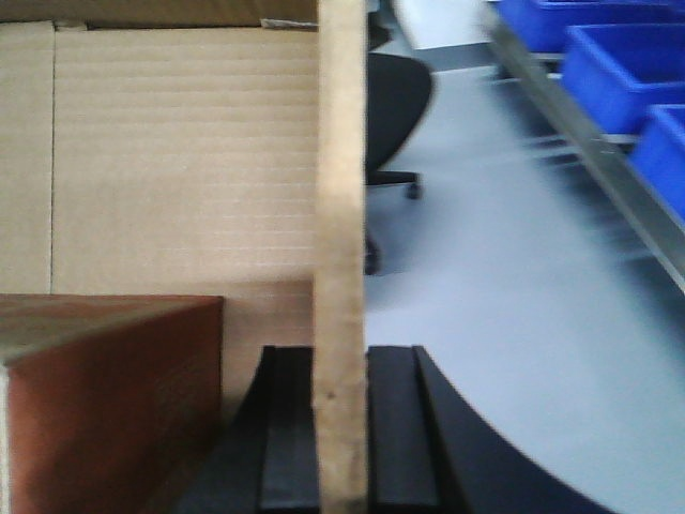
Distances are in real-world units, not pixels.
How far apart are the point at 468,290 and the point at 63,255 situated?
3.163 feet

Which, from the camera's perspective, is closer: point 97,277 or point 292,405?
point 292,405

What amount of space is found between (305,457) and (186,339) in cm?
13.3

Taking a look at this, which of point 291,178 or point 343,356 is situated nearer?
point 343,356

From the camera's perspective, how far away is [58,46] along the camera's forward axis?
28.1 cm

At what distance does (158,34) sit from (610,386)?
1113 millimetres

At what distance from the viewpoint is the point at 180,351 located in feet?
0.635

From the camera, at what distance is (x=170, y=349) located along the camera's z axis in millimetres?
186

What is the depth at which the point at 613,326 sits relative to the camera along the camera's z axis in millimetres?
1103

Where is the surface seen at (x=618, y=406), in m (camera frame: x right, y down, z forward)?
(0.557, 0.338, 1.087)

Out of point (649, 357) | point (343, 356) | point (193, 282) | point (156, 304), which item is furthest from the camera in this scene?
point (649, 357)

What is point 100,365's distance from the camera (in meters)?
0.136

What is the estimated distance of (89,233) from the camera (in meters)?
0.270

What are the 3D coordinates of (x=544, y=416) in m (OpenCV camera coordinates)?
(0.411, 0.360, 1.095)

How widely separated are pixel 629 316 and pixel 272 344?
104.2cm

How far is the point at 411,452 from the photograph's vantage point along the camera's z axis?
0.264 ft

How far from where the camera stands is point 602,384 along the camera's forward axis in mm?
1096
